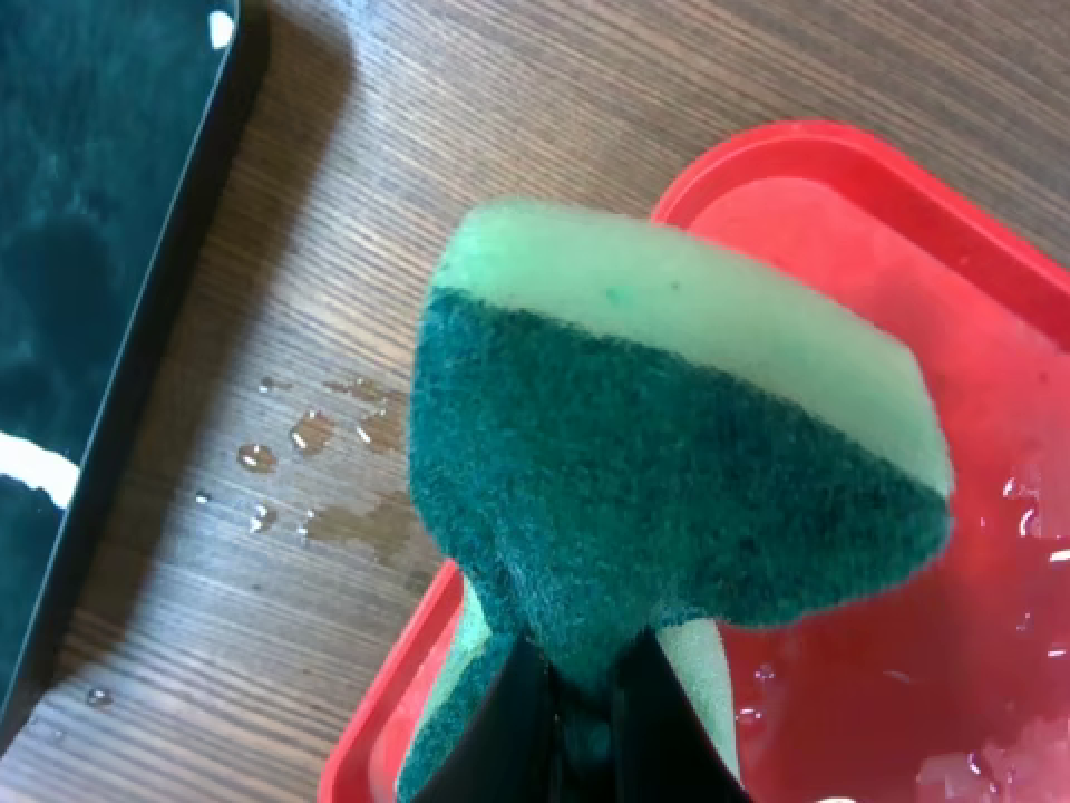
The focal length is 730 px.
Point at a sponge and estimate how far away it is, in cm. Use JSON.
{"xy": [681, 460], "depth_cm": 7.9}
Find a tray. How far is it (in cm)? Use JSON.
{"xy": [948, 692], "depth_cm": 26.7}
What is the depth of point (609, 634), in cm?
8.1
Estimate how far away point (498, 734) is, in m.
0.065
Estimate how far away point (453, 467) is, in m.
0.082
